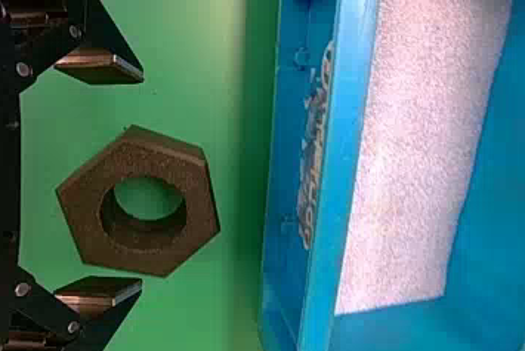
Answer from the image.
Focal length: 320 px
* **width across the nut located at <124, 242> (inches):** 3.7
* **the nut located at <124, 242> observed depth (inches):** 8.1
